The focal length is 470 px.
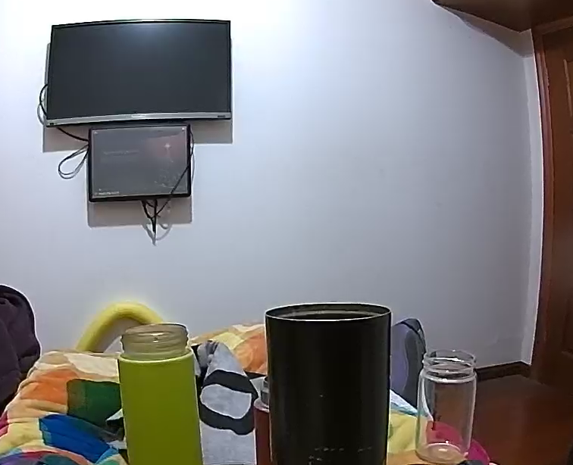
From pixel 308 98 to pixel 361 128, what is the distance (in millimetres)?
275

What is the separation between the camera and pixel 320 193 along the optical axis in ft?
6.629

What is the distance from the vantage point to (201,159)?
6.110ft

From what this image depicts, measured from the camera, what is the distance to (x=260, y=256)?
194.9cm

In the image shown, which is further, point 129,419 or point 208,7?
point 208,7

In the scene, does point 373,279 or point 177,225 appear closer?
point 177,225

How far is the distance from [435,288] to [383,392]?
213.1cm

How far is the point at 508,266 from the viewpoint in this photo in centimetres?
237.8

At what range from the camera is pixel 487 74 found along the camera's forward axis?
2314 millimetres

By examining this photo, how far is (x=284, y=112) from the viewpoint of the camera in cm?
196.1

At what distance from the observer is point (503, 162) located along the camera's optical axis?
7.710ft

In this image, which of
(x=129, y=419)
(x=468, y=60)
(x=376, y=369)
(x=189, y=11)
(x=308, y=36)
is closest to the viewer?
(x=376, y=369)

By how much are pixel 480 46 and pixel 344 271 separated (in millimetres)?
1503

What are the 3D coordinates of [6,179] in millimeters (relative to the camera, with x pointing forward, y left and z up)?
(1618, 1098, 265)

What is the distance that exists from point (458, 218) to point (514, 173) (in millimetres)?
504

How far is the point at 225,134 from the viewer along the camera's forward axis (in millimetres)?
1889

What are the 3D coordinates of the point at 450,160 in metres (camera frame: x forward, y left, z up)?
(2.233, -0.817, 0.385)

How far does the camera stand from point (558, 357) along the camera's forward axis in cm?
218.6

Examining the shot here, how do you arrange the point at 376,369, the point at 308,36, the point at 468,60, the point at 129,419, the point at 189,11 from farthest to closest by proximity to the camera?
the point at 468,60
the point at 308,36
the point at 189,11
the point at 129,419
the point at 376,369

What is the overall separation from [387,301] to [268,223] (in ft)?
2.223

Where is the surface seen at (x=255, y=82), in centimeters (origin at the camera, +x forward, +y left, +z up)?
(191.9, 12.4, 64.8)

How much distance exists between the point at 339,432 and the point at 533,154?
2683mm

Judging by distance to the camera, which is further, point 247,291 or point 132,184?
point 247,291
